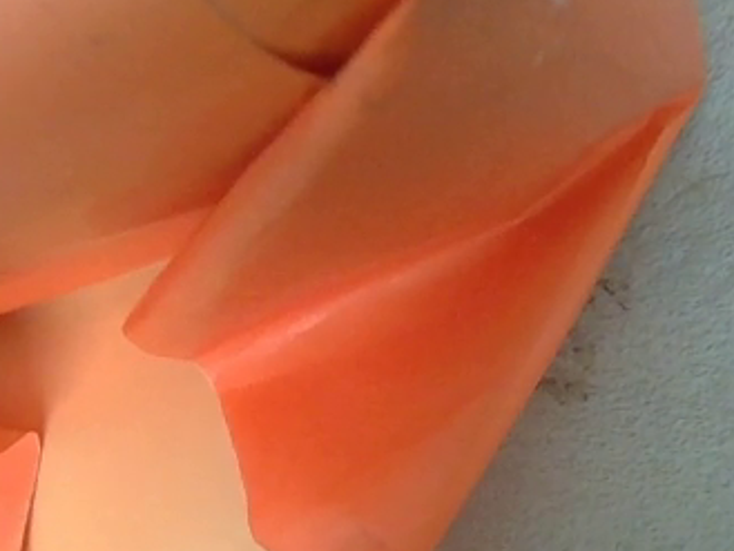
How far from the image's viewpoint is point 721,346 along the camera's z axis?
91mm

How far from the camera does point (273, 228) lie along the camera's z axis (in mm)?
83

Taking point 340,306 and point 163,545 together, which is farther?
point 163,545

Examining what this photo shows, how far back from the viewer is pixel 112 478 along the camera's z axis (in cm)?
12.7

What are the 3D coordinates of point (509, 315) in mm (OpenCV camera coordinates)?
(15, 4, 93)

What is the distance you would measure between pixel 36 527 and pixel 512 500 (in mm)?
75

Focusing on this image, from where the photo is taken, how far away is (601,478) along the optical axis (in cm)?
9.8

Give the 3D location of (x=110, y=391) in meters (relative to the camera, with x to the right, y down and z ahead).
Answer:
(-0.036, 0.017, 0.125)

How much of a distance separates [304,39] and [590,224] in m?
0.04

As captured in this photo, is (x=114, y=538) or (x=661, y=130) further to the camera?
(x=114, y=538)

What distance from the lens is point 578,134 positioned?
83mm

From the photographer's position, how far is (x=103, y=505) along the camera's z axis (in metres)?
0.13

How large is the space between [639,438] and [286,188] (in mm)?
48

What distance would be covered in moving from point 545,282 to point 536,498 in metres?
0.03

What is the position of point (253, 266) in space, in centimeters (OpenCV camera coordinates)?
(-1.1, -0.1, 8.9)

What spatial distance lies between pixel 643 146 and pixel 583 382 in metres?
0.03

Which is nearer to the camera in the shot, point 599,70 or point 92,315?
point 599,70

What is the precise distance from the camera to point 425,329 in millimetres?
97

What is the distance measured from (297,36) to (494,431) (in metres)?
0.05

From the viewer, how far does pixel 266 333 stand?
103 mm

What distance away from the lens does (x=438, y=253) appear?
9.3 centimetres
